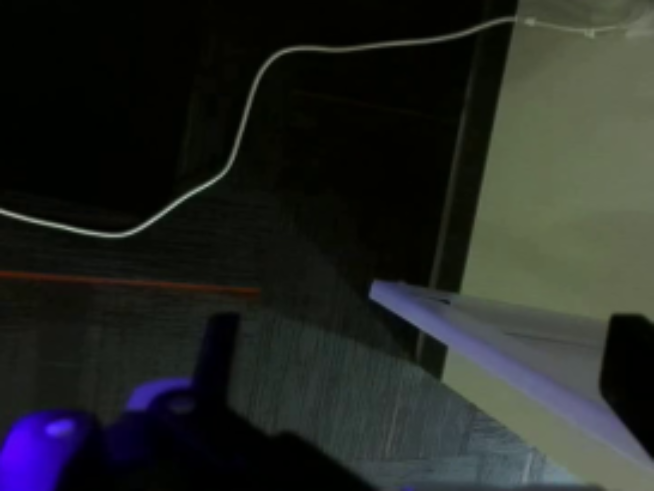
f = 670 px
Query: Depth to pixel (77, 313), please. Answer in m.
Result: 1.4 meters.
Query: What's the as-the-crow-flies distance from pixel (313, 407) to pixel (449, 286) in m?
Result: 0.4 meters.
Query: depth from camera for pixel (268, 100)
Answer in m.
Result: 1.4 meters.
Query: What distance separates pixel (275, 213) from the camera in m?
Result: 1.5 meters.
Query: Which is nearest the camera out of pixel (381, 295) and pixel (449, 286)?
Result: Pixel (381, 295).
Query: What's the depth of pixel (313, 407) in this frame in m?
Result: 1.6 meters.
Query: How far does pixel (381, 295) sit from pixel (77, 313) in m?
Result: 1.1 meters.
